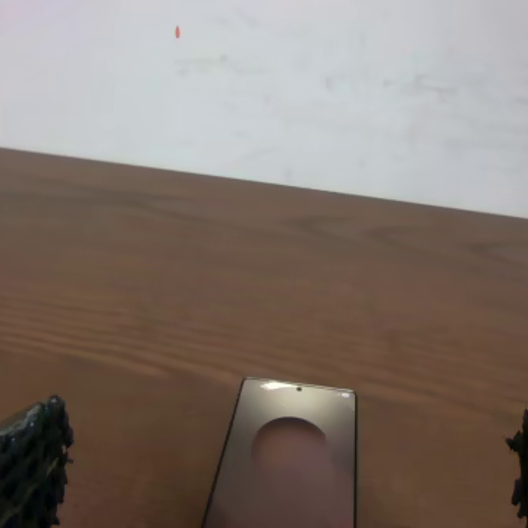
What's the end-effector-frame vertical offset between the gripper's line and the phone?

Roughly 15.3 centimeters down.

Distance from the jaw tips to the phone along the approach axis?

12.4 centimeters forward.

